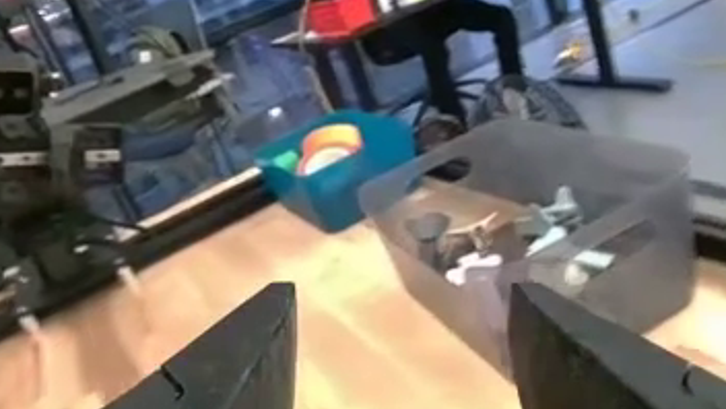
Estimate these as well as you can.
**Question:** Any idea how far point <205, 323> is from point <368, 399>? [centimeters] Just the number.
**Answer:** 21.5

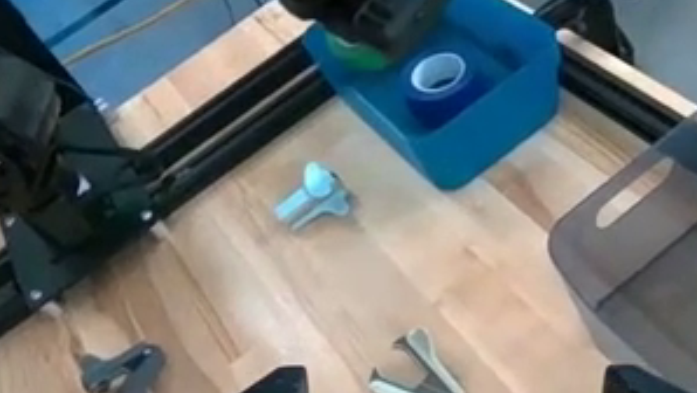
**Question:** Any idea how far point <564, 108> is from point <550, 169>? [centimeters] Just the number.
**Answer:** 5.9

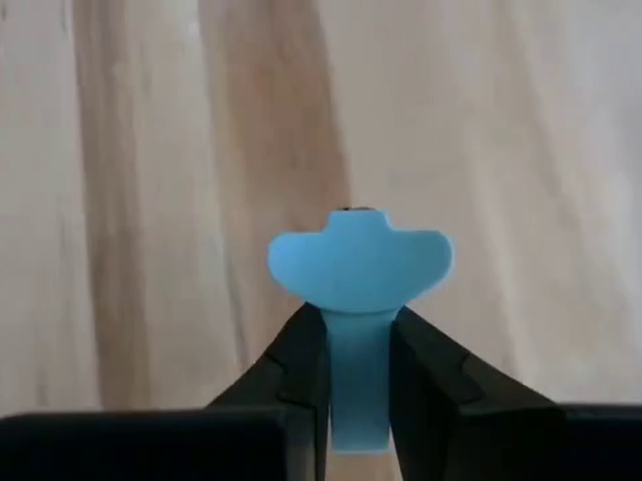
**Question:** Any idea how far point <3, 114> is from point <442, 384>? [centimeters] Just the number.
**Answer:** 16.5

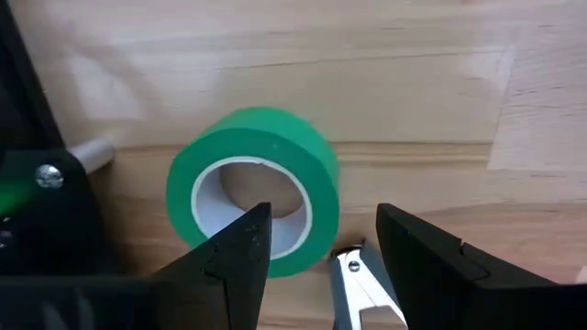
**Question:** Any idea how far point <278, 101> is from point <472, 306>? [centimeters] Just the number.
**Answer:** 8.4

